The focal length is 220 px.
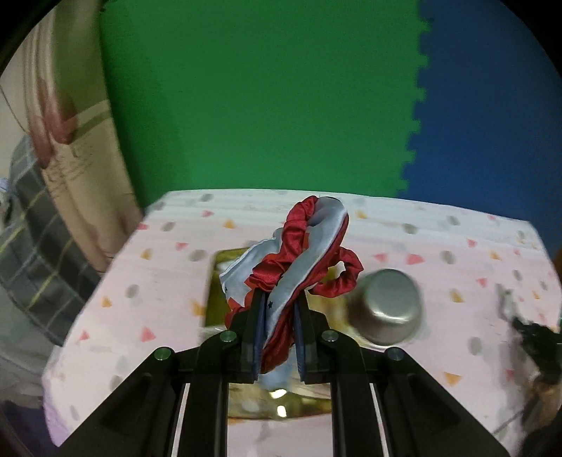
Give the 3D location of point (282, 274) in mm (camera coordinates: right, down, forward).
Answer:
(2, 20, 124)

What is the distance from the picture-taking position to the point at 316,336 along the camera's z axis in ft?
0.268

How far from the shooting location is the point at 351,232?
389 mm

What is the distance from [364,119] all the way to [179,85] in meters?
0.416

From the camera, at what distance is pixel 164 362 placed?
0.061m

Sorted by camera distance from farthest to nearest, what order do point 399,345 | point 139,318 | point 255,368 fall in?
point 139,318 → point 399,345 → point 255,368

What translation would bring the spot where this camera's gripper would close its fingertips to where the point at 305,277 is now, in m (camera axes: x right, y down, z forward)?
(0.014, -0.014, -0.015)

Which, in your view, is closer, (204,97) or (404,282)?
(404,282)

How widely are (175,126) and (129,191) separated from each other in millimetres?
248

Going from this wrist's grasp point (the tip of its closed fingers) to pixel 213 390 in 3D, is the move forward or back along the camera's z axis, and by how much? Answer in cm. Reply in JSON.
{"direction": "back", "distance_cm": 7.9}

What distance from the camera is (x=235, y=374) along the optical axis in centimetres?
6.5

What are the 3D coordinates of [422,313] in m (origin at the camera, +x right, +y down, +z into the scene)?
(0.213, 0.111, 0.260)

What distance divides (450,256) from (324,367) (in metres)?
0.401

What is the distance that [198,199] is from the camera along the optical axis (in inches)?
20.24

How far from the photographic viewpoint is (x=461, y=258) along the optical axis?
0.311 metres

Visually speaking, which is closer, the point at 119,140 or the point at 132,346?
the point at 132,346

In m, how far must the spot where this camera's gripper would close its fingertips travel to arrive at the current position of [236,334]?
0.053

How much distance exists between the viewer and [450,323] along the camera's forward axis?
235 millimetres

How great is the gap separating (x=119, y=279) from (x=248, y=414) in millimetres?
360

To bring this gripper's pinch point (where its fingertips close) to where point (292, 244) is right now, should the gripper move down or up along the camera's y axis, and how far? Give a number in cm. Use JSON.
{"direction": "up", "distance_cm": 3.1}

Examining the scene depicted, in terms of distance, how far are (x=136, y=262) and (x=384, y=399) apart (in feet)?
1.542

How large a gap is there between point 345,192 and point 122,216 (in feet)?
2.019

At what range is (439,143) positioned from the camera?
1.103 ft

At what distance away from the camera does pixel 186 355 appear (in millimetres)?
72

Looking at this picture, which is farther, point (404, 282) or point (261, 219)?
point (261, 219)

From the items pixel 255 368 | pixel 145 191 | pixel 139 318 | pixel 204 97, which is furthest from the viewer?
pixel 145 191

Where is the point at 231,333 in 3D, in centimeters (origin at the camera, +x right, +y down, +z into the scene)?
(-2.0, 3.9, 8.2)
